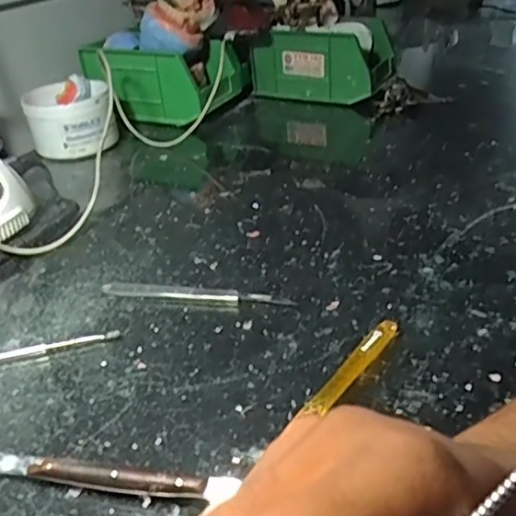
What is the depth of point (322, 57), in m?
0.747
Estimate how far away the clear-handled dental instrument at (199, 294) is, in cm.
41.3
